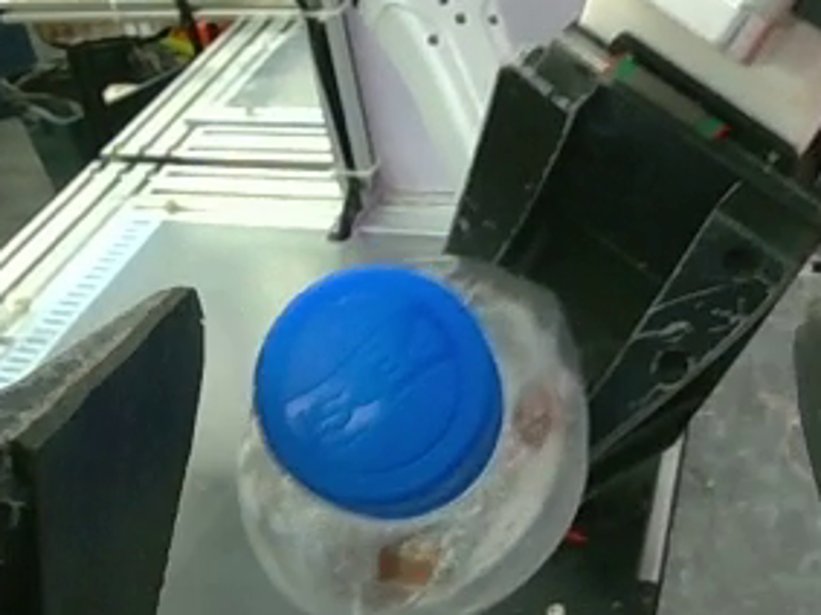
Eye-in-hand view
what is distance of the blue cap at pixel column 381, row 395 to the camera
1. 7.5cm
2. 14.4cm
2
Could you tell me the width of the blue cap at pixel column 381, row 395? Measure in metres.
0.032m
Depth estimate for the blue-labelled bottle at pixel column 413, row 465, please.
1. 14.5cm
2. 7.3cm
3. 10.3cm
1
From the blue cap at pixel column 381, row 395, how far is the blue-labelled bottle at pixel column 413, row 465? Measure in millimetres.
10mm
